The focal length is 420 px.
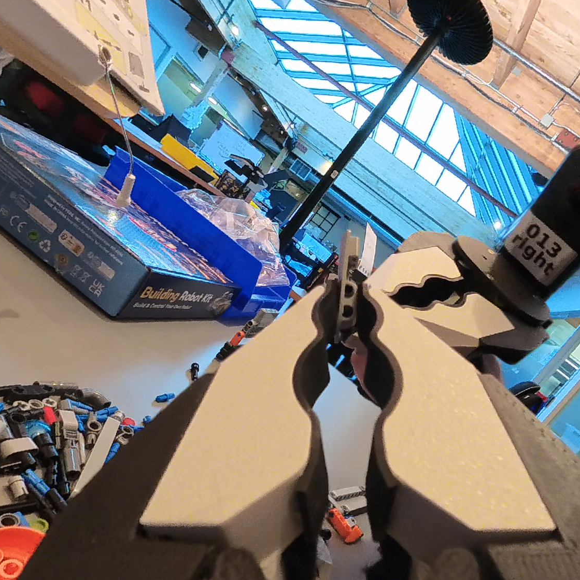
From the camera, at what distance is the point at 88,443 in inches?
9.54

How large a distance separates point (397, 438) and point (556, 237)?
0.212 meters

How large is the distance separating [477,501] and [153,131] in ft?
13.555

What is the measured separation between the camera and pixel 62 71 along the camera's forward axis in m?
0.285

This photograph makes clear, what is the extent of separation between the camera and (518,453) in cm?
6.7

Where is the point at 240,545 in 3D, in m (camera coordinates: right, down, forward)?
(-0.007, 0.040, 0.061)

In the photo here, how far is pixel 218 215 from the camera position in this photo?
735 millimetres

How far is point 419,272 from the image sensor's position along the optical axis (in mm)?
195

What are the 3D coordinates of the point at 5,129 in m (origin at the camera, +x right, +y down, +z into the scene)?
(-0.293, -0.163, 0.524)

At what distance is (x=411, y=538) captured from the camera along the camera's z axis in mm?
63

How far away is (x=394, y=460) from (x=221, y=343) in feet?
1.586

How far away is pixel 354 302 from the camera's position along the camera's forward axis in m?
0.137

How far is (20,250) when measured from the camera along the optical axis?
1.391 feet

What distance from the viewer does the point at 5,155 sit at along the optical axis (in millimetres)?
446

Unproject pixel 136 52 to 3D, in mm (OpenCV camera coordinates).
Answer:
(-106, -170, 352)
